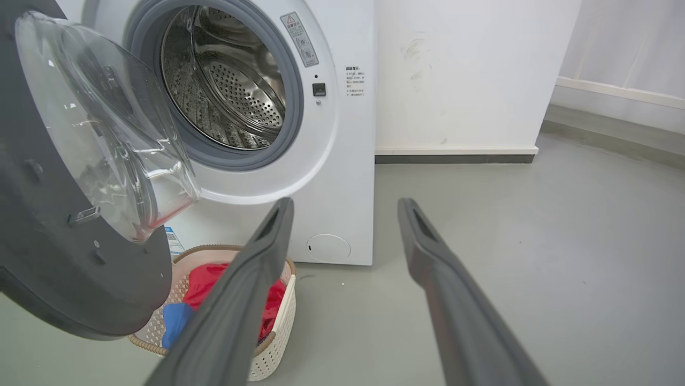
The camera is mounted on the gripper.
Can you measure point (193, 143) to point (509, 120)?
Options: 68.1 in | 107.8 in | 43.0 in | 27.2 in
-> 43.0 in
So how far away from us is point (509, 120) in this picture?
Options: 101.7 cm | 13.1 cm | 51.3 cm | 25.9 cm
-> 101.7 cm
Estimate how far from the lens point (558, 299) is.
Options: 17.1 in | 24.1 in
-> 24.1 in
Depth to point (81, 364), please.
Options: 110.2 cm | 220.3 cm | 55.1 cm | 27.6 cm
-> 55.1 cm
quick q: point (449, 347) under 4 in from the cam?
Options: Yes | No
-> Yes
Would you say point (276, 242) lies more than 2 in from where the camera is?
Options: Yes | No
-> Yes
